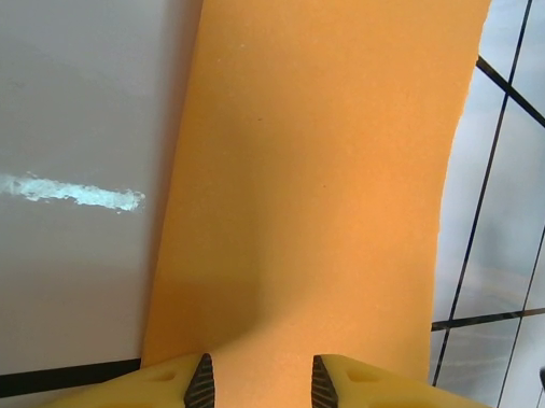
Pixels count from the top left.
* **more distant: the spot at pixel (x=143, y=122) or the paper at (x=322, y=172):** The paper at (x=322, y=172)
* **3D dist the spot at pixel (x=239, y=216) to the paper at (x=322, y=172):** 27 millimetres
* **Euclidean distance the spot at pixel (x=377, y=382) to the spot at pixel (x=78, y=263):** 56 millimetres
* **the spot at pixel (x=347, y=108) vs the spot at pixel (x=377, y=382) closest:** The spot at pixel (x=377, y=382)
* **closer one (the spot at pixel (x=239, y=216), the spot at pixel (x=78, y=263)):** The spot at pixel (x=78, y=263)
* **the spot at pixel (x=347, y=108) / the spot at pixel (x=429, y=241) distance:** 67 millimetres
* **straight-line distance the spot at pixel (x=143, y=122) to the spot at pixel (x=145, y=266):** 27 millimetres
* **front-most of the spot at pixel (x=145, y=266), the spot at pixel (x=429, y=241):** The spot at pixel (x=145, y=266)
